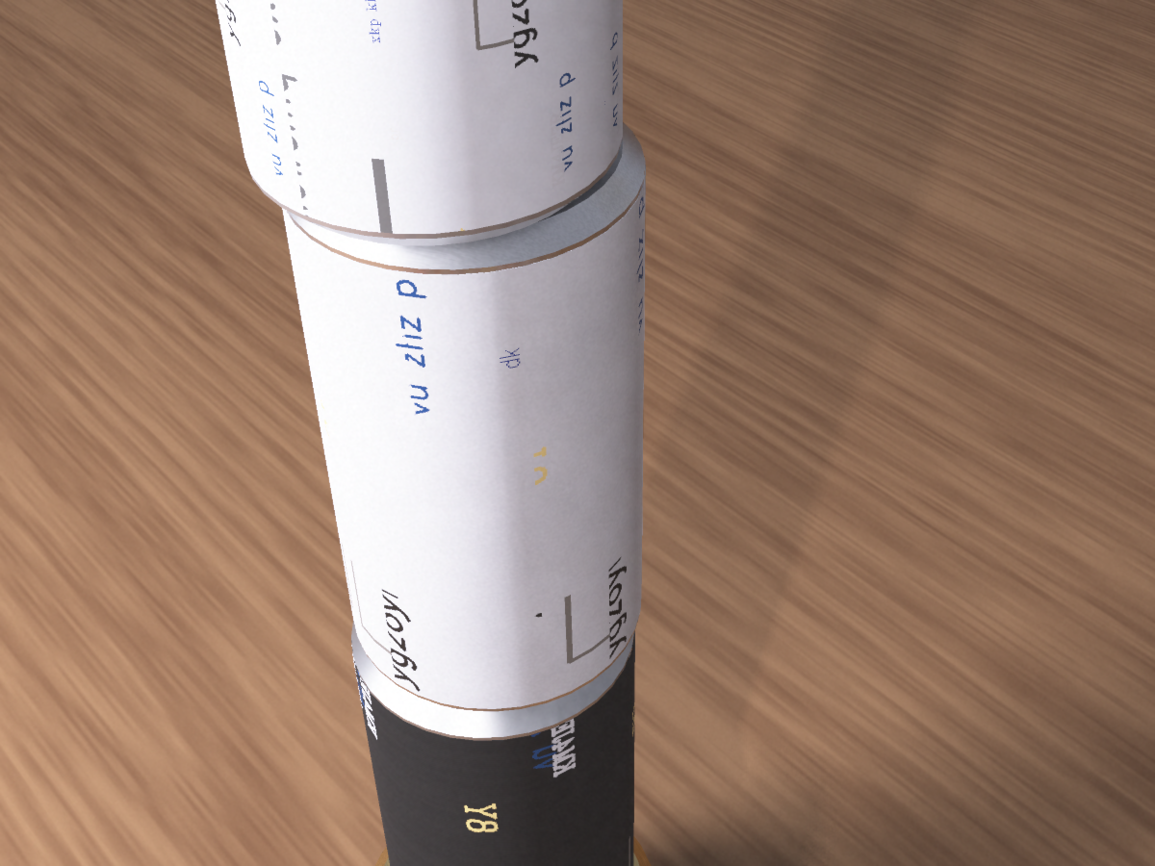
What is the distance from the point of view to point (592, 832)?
36.6 cm

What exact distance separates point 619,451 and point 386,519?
0.154 feet

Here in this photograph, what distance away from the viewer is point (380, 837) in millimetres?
531

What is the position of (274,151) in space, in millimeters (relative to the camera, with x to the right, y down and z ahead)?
(-48, -45, 242)

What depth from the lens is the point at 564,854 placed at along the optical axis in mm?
364

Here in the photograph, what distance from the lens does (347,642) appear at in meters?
0.600

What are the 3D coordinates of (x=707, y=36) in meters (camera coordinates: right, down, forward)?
(0.085, -0.260, 0.993)

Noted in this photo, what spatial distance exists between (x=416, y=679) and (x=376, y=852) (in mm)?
226

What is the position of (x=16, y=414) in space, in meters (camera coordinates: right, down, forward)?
(-0.263, -0.009, 0.712)

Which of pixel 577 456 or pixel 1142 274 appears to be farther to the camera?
pixel 1142 274

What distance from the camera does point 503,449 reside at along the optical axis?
0.276 meters

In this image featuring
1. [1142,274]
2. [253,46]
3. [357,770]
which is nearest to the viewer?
[253,46]

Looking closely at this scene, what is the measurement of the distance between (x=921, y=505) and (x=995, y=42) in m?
0.448

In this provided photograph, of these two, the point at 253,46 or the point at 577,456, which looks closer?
the point at 253,46

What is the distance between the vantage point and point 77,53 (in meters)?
0.993

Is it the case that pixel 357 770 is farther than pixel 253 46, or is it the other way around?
pixel 357 770

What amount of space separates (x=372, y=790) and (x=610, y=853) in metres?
0.186

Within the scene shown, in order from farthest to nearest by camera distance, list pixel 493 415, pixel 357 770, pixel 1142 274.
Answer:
pixel 1142 274 → pixel 357 770 → pixel 493 415

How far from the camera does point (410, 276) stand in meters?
0.251

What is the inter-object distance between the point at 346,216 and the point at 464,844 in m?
0.174

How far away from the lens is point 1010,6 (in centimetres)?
101.7

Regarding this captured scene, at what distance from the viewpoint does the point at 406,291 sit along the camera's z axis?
0.253 m

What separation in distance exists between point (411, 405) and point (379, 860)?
221 millimetres
